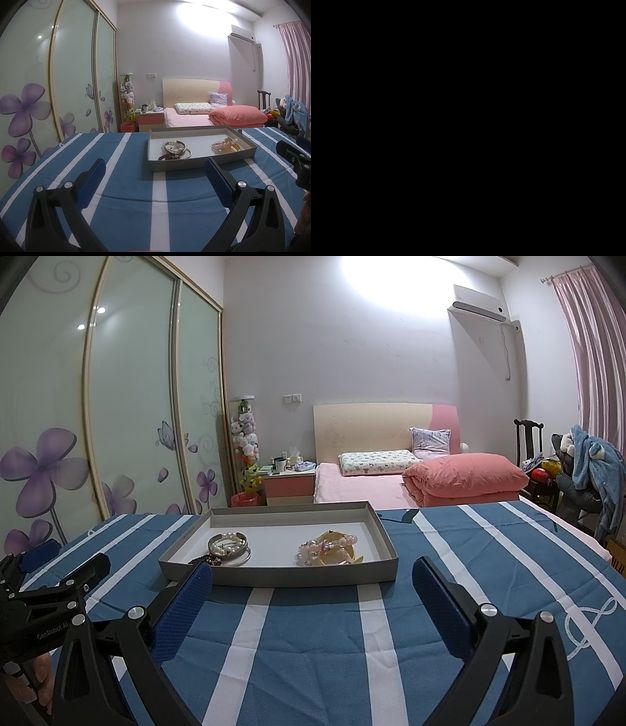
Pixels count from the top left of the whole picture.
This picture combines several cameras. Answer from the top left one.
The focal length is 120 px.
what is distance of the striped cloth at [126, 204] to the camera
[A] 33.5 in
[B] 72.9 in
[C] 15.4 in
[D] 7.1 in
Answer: D
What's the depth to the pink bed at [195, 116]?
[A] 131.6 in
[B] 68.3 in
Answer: B
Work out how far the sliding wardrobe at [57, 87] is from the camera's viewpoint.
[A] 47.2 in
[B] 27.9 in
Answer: B
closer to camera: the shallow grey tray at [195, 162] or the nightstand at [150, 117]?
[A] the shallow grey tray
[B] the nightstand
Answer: A
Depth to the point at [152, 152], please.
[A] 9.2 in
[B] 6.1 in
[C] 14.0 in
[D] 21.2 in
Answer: C
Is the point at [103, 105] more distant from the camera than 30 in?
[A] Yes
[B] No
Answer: A
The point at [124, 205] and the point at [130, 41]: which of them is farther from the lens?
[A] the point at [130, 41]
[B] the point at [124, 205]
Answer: A
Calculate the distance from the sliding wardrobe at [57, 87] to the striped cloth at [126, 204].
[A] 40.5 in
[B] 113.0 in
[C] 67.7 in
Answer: A
